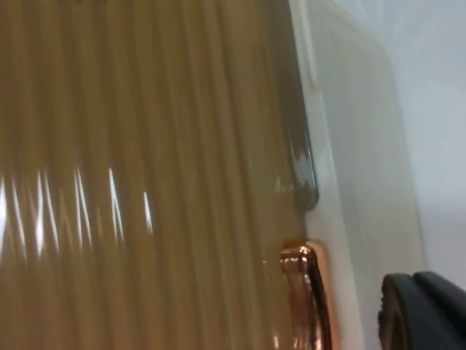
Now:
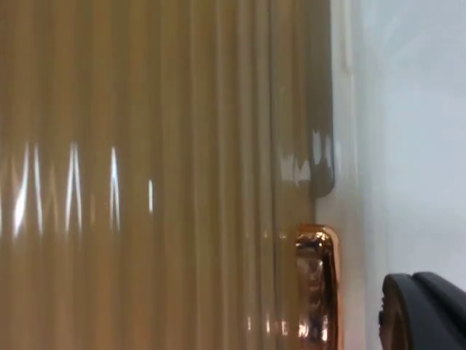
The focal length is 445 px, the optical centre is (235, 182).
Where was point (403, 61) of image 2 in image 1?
[383, 66]
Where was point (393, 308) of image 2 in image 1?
on the gripper
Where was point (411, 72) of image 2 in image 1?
[392, 75]
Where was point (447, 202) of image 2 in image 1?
[450, 196]
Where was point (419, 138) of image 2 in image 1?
[411, 138]
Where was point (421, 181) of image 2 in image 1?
[421, 179]
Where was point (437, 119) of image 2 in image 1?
[425, 115]
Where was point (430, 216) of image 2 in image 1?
[436, 213]
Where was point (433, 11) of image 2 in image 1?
[402, 12]
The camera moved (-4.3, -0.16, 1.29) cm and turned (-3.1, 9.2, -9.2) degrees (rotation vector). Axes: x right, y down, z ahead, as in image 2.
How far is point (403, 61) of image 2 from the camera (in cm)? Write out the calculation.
Same point in image 1: (383, 66)
Lens distortion: small
Without the rotation = (383, 66) rotated by (3.1, -9.2, 9.2) degrees = (327, 64)
Shift in x = 327 - 403 = -76 px
Pixels from centre = 327 - 235 = 92 px
Depth = (focal length × move right - pixels from centre × move ahead) / shift = (445 × (-4.3) - 92 × 1.29) / (-76) = (-1913.5 - 118.68) / (-76) = -2032.18 / (-76) = 26.7 cm
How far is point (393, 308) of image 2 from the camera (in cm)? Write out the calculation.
Same point in image 1: it moves with the camera, so can't triangulate
Depth ≈ 11.0 cm
